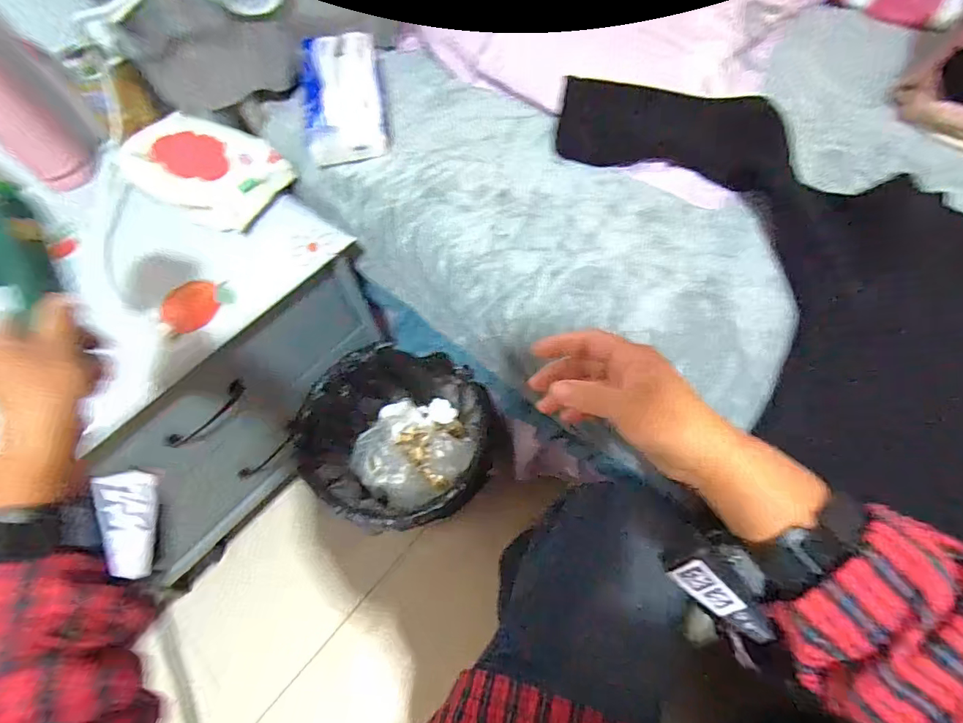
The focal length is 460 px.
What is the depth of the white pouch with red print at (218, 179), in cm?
57.8
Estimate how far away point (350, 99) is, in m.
0.523
